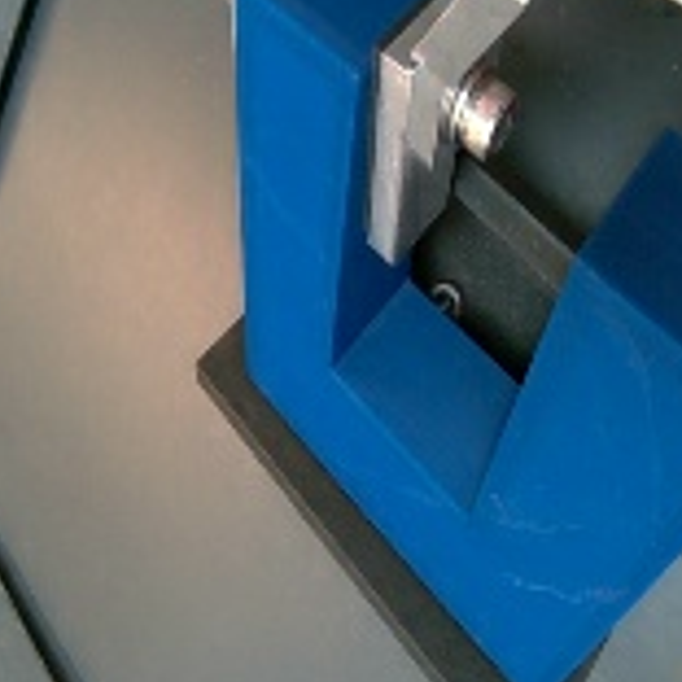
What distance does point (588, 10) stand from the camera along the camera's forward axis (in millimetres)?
181

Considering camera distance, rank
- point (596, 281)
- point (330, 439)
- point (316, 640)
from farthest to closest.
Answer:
point (316, 640)
point (330, 439)
point (596, 281)

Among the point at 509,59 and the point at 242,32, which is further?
the point at 509,59

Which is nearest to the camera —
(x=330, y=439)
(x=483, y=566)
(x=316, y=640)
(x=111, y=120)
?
(x=483, y=566)

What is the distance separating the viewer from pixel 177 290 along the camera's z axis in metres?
0.249

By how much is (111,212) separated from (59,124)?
40 millimetres

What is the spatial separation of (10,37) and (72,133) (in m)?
0.040

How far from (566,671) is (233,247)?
0.472 ft

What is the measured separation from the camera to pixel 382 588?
181 mm

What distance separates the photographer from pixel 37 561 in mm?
296

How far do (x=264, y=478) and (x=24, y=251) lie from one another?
0.136 meters

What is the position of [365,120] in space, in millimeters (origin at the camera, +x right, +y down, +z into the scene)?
(4, -29, 120)

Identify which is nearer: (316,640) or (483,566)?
(483,566)

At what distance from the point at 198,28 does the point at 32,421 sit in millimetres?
148

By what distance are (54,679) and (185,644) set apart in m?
0.073

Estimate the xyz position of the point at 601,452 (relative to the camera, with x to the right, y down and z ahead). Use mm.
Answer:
(42, 13, 113)

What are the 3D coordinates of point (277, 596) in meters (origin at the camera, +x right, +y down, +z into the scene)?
(-0.022, 0.067, 0.240)

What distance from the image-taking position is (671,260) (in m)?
0.101

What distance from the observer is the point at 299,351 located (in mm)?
170

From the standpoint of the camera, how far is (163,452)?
0.258 metres

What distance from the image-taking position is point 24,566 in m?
0.300

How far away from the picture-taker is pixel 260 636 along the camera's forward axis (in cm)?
24.4

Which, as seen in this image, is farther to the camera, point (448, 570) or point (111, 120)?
point (111, 120)
